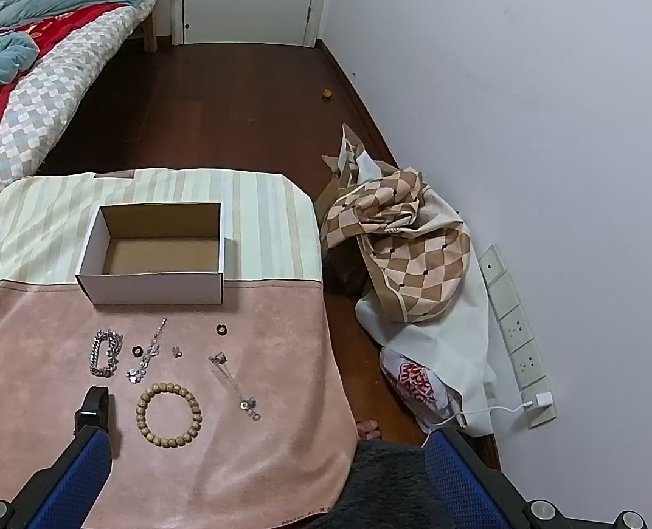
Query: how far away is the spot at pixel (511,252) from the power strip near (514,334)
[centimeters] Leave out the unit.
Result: 19.4
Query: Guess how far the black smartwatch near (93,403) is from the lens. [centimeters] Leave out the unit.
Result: 32.0
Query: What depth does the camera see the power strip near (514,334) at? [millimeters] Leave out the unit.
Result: 809
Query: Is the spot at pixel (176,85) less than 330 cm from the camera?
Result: Yes
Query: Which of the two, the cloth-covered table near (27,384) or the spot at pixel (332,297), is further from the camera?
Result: spot at pixel (332,297)
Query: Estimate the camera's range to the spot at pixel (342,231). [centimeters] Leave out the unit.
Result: 87.7
